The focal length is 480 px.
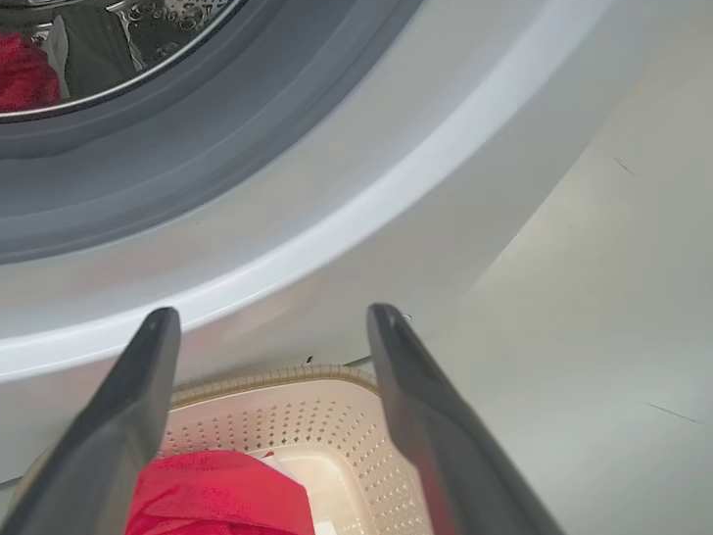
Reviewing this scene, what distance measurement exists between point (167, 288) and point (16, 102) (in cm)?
11.2

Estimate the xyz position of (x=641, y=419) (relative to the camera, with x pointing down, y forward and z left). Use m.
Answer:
(0.156, 0.561, -0.289)

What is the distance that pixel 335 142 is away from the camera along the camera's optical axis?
0.21 meters

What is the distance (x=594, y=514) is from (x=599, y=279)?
0.28m

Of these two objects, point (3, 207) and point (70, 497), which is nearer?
point (70, 497)

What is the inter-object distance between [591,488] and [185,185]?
1.611 ft

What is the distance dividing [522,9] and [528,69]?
25 mm

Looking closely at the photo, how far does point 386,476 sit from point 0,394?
0.801 feet

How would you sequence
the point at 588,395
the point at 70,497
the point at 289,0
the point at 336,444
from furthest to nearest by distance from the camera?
the point at 588,395 > the point at 336,444 > the point at 289,0 > the point at 70,497

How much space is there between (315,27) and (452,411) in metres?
0.14

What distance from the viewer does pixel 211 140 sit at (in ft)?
0.57

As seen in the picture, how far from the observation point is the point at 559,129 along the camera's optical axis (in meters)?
0.26

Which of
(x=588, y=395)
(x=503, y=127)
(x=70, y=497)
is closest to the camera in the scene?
(x=70, y=497)

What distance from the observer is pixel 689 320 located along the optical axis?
2.171 feet

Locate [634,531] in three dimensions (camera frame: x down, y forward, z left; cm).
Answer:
(23.8, 49.2, -24.7)

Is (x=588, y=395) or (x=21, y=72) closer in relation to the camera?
(x=21, y=72)

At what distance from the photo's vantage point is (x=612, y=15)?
0.20 metres

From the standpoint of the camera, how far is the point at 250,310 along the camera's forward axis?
0.26 meters

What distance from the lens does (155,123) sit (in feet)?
0.60

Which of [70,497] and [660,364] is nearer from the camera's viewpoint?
[70,497]

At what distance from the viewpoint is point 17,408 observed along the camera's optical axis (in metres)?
0.23

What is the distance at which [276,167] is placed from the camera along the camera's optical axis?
0.20 meters

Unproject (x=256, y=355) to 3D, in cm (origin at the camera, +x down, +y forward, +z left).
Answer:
(6.1, 32.7, 6.9)
